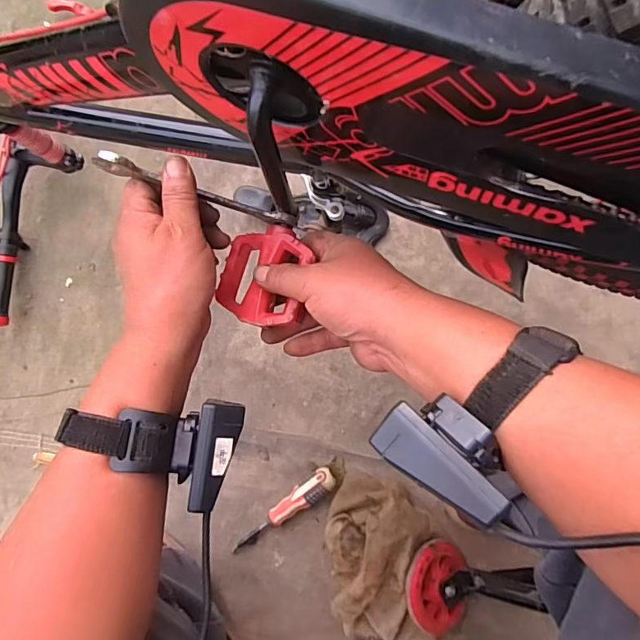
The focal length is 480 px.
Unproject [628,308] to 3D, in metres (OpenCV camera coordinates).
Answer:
(0.425, -0.018, 0.690)

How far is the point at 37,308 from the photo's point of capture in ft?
2.492

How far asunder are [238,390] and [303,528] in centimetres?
22.2

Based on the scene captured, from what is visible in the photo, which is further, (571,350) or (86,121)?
(86,121)

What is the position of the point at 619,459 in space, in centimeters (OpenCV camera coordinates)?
(12.3, 5.7, 21.0)

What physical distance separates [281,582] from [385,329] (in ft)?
1.911

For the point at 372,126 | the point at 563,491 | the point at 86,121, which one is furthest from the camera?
the point at 86,121

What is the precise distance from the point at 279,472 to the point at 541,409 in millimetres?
560

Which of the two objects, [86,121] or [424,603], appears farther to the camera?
[424,603]

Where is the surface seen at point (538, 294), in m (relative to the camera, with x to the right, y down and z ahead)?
(0.315, -0.039, 0.713)

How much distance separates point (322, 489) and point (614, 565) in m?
0.512

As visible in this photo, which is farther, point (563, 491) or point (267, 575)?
point (267, 575)

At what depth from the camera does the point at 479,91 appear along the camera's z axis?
0.203 m

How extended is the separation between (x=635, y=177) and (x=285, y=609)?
0.714 metres

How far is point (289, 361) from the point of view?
732 millimetres

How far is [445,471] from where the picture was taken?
0.244 metres

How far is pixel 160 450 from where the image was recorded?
0.291 meters

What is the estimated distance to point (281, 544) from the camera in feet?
2.375

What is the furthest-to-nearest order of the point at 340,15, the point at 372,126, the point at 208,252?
the point at 208,252
the point at 372,126
the point at 340,15

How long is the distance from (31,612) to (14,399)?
2.074ft

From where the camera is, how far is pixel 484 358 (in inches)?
10.02

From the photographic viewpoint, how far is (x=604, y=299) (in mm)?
695

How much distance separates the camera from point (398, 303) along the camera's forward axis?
0.933 ft
